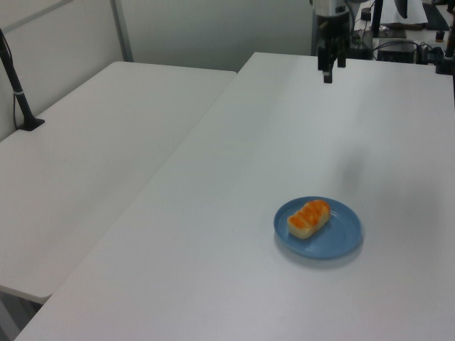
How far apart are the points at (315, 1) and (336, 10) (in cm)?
5.7
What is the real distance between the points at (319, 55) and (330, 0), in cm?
12.7
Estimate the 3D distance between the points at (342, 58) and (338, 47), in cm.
8.9
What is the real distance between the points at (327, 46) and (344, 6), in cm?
9.8
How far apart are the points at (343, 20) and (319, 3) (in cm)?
7.1
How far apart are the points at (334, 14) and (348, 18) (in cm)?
4.8
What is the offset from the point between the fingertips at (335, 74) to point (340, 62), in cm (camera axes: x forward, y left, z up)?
2.1, -1.9, 3.5
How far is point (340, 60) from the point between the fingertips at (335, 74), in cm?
4.8
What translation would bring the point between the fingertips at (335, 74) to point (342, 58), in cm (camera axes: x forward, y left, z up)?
1.0, -2.1, 4.4
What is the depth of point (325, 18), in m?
1.051
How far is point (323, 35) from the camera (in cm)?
105.6
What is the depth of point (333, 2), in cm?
98.8
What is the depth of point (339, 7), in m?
0.995
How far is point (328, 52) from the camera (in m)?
1.043
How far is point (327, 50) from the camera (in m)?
1.038
